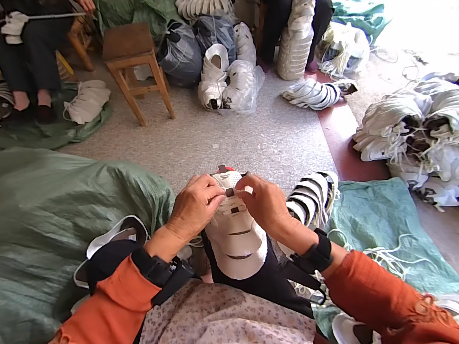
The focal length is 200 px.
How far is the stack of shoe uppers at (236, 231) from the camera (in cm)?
40.3
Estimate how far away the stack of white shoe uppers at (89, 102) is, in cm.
119.8
